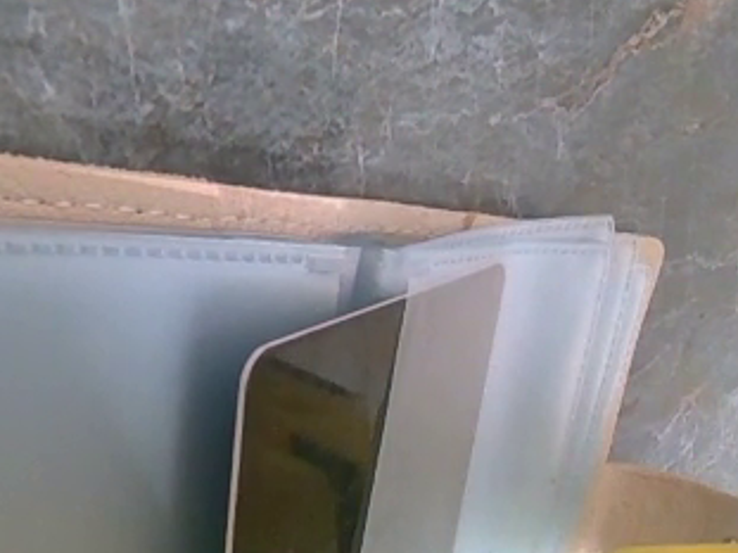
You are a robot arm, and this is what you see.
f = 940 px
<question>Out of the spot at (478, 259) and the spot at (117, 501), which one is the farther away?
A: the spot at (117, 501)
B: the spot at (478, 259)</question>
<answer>B</answer>
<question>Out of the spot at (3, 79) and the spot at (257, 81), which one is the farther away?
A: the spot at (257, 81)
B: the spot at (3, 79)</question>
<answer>A</answer>
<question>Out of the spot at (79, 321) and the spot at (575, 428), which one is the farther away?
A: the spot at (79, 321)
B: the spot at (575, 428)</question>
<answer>B</answer>
